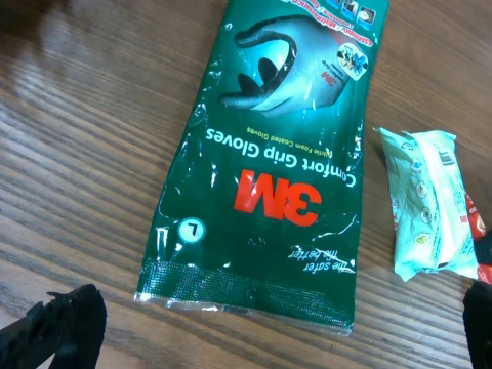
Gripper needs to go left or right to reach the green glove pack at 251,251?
The green glove pack at 251,251? left.
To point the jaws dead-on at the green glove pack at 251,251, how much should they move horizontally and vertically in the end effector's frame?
The gripper should go 25 millimeters to the left and 59 millimeters down.
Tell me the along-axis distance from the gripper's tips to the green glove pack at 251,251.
About 101 millimeters, forward only.
